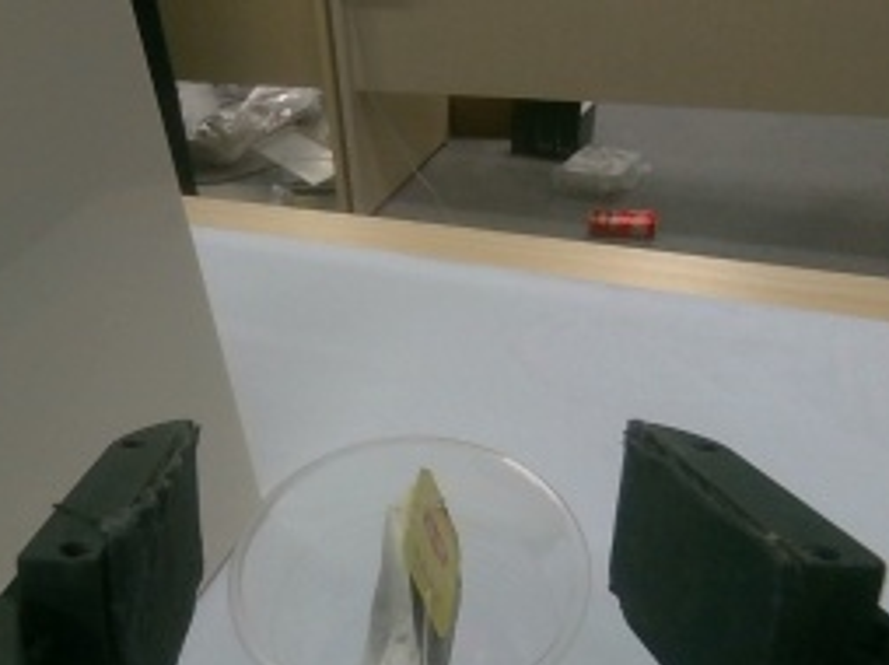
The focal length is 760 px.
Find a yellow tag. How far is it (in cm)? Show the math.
Position in the image: (428, 540)
Edges: (425, 470), (437, 634)
Apparent size = √((437 - 425)² + (634 - 470)²) = 164 px
Real size ≈ 3.5 cm
Distance from the camera = focal length × real size / apparent size = 760 × 3.5 / 164 = 16.2 cm
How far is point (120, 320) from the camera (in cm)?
19.9
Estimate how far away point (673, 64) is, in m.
1.320
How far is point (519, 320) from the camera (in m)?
0.364
